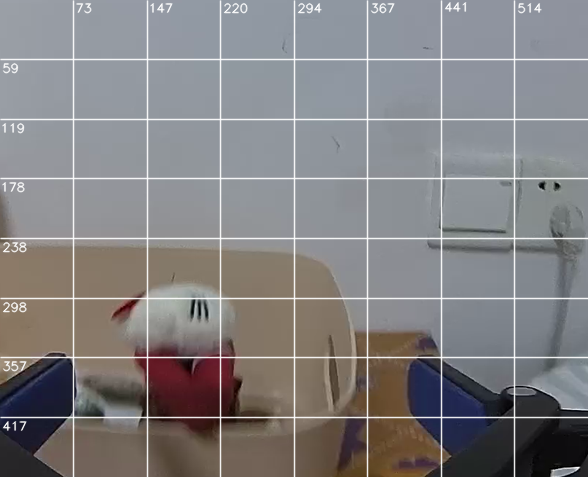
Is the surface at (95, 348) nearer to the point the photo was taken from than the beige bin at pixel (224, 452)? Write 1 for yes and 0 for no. 0
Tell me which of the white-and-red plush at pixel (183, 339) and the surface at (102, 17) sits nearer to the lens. white-and-red plush at pixel (183, 339)
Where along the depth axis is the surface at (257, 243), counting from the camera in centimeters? 49.6
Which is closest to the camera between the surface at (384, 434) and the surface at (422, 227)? surface at (384, 434)
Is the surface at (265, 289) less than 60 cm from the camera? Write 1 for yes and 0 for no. 1
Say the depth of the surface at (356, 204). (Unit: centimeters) 48.6
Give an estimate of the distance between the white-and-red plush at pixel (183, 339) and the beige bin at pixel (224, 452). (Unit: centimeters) 5.1
